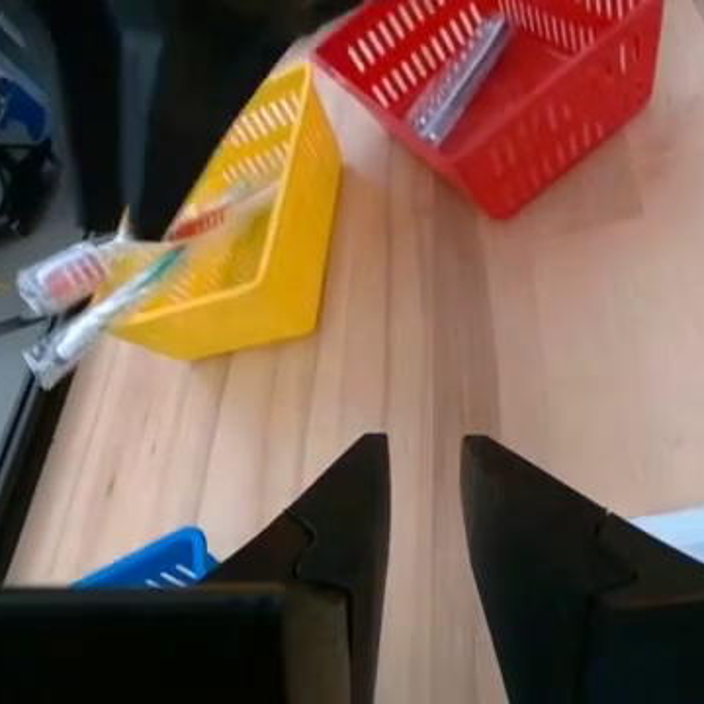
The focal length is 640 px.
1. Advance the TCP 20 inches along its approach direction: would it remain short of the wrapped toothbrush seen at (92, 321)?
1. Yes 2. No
2
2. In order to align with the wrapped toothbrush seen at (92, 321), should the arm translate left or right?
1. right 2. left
2
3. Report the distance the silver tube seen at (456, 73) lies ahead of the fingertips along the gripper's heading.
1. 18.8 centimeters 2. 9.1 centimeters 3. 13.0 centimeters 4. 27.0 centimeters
4
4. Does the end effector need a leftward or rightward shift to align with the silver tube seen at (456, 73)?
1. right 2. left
1
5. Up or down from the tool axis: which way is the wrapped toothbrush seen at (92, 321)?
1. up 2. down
2
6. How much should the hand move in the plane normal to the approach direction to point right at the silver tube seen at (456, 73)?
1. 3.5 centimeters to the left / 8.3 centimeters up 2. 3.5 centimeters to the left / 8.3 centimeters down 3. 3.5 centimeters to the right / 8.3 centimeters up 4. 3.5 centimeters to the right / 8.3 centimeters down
3
